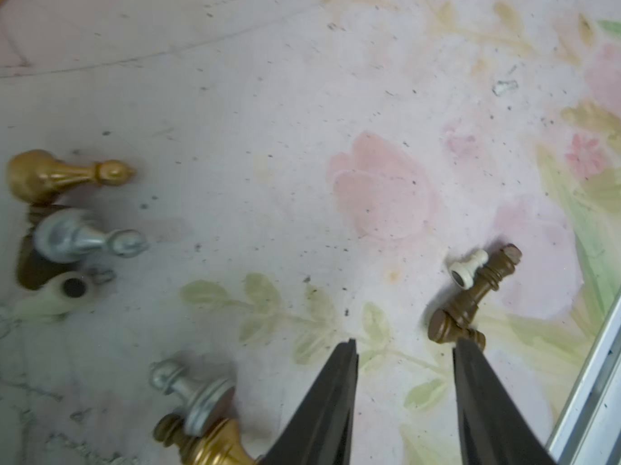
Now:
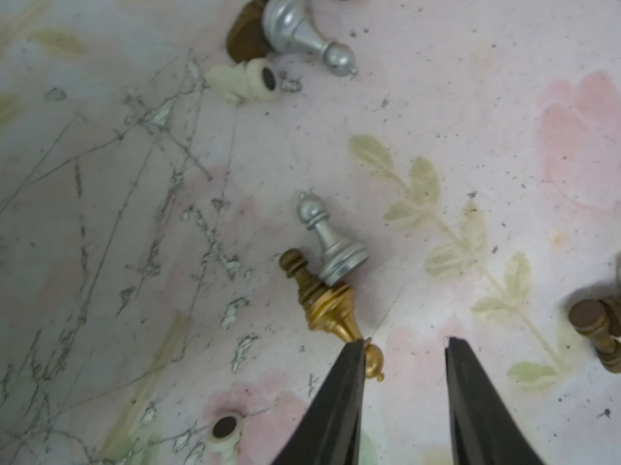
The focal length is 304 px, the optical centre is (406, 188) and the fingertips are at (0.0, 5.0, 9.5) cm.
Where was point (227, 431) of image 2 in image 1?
out of view
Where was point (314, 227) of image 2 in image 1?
[172, 389]
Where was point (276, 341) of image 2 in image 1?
out of view
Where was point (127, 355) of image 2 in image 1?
out of view
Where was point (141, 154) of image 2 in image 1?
out of view
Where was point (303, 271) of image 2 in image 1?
[179, 431]
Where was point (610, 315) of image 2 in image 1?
[450, 318]
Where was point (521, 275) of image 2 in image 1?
[377, 320]
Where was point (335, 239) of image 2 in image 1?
[192, 389]
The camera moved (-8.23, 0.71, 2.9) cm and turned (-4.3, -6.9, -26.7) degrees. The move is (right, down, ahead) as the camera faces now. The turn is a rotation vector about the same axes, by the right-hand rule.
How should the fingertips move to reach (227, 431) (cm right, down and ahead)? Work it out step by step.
In image 1: out of view, so can't triangulate
Estimated depth ≈ 14.5 cm
Right of the camera ≈ -8.6 cm
Down from the camera ≈ 11.0 cm
Offset = (right, down, depth) − fingertips = (-8.6, 11.0, 14.5) − (0.0, 5.0, 9.5) = (-8.6, 6.0, 5.0) cm
Would closing now pinch that exact spot? no
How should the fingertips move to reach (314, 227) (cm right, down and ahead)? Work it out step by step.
In image 1: (172, 389)
Lens distortion: small
Without the rotation = (172, 389) rotated by (4.3, 6.9, 26.7) degrees = (180, 241)
Shift in x = 180 − 314 = -134 px
Pixels from centre = 180 − 406 = -226 px
Depth = (focal length × move right − pixels from centre × move ahead) ÷ shift = (304 × (-8.23) − (-226) × 2.9) ÷ (-134) = (-2501.92 − (-655.4)) ÷ (-134) = -1846.52 ÷ (-134) = 13.8 cm
Right of the camera = (x − centre x) × depth ÷ focal length = (314 − 406) × 13.8 ÷ 304 = -4.2 cm
Down from the camera = (y − centre y) × depth ÷ focal length = (227 − 188) × 13.8 ÷ 304 = 1.8 cm
Offset = (right, down, depth) − fingertips = (-4.2, 1.8, 13.8) − (0.0, 5.0, 9.5) = (-4.2, -3.2, 4.3) cm
Would closing now pinch that exact spot? no
